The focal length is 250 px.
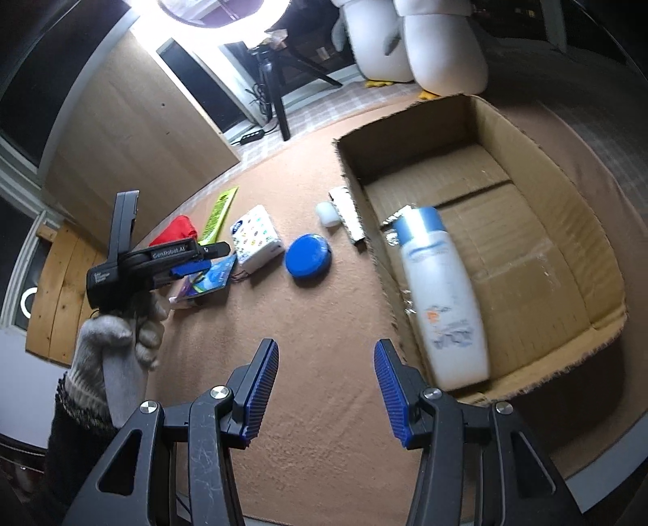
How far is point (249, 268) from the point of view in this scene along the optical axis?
0.940 ft

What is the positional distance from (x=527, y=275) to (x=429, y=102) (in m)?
0.20

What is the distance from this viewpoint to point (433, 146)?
24.3 cm

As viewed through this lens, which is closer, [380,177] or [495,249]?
[495,249]

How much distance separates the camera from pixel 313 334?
236mm

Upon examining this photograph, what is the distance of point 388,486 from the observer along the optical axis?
15.0cm

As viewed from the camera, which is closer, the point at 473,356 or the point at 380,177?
the point at 473,356

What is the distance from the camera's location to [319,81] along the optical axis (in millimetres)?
434

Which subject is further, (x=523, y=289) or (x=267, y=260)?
(x=267, y=260)

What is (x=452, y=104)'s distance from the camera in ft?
0.64

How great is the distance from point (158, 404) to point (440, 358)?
6.20 inches

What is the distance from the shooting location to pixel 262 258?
282 millimetres

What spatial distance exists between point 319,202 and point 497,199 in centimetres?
20.6

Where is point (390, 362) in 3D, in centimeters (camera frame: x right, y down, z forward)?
(2.7, 3.4, 9.7)

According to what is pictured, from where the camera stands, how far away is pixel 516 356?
0.14m

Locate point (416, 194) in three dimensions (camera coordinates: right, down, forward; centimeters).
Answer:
(9.4, -8.9, 23.5)

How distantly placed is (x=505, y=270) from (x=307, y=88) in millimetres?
547

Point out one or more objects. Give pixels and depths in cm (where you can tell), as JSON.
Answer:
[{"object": "packet", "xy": [213, 278], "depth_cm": 31.4}, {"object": "blue cap", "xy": [422, 226], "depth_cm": 19.0}, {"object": "cardboard box", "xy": [546, 226]}]
